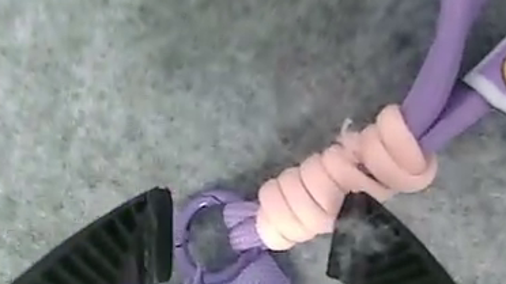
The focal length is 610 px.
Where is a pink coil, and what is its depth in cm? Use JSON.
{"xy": [344, 177], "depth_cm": 13.2}
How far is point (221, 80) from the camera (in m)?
0.150
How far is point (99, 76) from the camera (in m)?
0.160
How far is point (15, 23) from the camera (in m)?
0.166
